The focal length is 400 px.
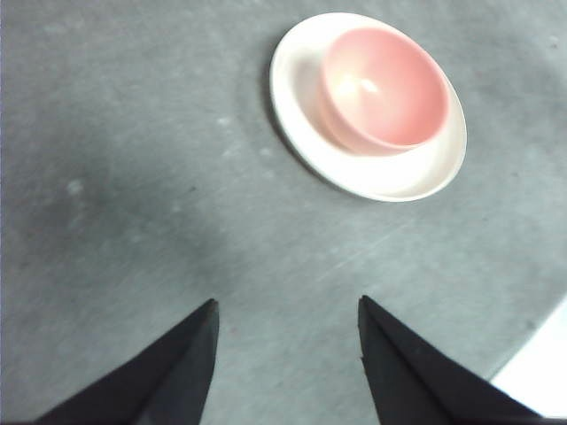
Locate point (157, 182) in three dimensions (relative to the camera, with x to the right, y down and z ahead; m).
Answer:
(-0.100, -0.023, 0.302)

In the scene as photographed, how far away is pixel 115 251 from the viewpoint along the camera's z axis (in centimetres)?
27.5

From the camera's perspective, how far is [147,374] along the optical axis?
3.18 inches

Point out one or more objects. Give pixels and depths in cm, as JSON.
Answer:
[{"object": "bowl", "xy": [382, 88], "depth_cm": 40.8}]

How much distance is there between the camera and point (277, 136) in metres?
0.357

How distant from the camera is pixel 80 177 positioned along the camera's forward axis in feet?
0.932

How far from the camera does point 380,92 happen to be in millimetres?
410

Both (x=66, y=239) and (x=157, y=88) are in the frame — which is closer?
(x=66, y=239)

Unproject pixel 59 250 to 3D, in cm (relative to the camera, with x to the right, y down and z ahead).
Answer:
(-15.0, 2.4, 26.3)

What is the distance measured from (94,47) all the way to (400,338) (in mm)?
337

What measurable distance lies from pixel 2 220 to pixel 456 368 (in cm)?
28.1

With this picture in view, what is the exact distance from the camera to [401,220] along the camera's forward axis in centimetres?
37.2

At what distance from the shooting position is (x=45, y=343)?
0.798 ft

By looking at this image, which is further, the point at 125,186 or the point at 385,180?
the point at 385,180

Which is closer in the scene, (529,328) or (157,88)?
(157,88)

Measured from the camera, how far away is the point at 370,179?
1.228 ft

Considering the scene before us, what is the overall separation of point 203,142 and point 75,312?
15.5cm

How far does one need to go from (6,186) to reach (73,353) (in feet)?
0.389
